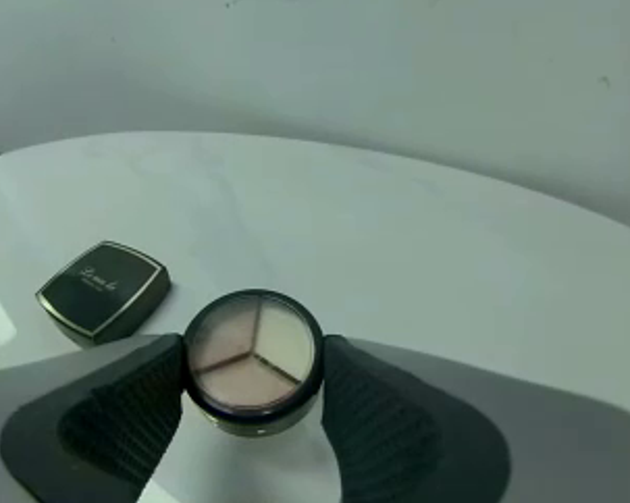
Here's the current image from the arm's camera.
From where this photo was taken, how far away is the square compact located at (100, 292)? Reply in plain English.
Its depth is about 16.5 cm.
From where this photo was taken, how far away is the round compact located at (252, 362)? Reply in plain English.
Its depth is about 10.4 cm.
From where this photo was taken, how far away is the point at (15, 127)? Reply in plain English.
Its depth is about 89.1 cm.
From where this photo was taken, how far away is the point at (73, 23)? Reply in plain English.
Its depth is about 45.4 cm.
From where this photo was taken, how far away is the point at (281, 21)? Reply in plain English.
Its depth is about 32.7 cm.
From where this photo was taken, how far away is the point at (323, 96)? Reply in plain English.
Its depth is about 37.0 cm.
